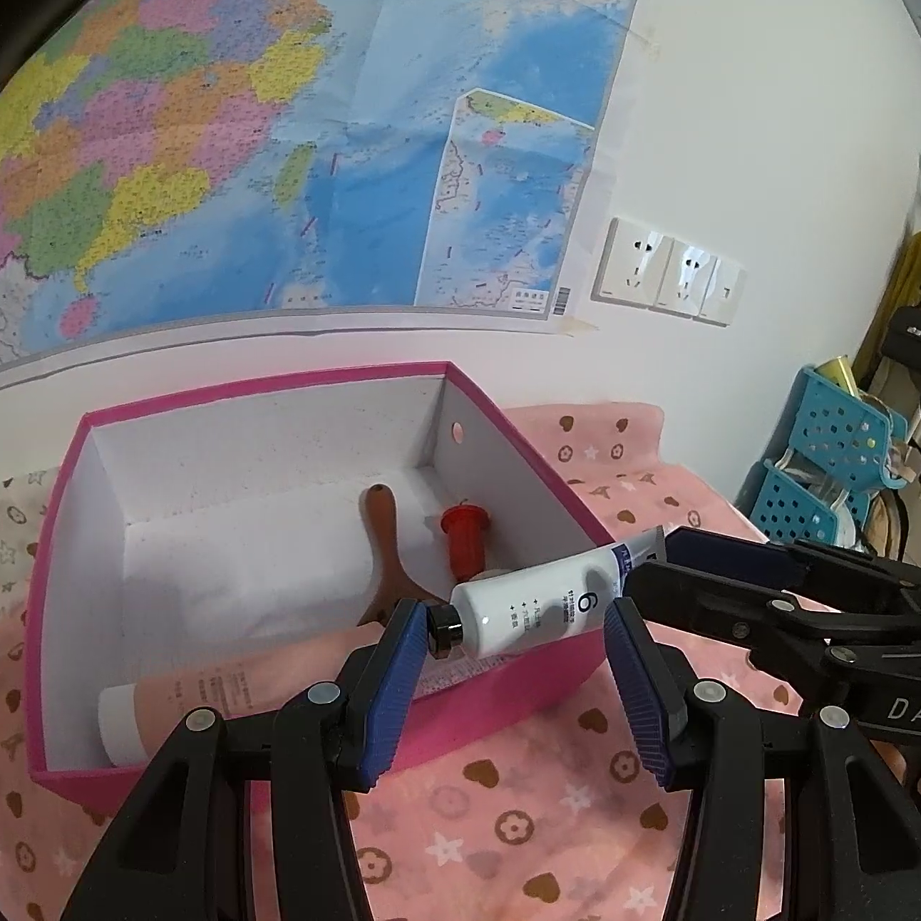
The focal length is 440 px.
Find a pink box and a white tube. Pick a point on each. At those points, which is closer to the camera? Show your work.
Pink box: at (267, 387), depth ≈ 26.1 cm
White tube: at (538, 608), depth ≈ 12.9 cm
Compare the depths: 12.9 < 26.1
Closer: white tube
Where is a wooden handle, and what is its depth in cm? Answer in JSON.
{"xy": [381, 530], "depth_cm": 31.0}
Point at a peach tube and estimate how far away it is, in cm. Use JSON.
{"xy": [232, 686], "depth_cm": 15.6}
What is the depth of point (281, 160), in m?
0.194
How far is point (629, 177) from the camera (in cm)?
32.0
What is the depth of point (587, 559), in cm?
14.5
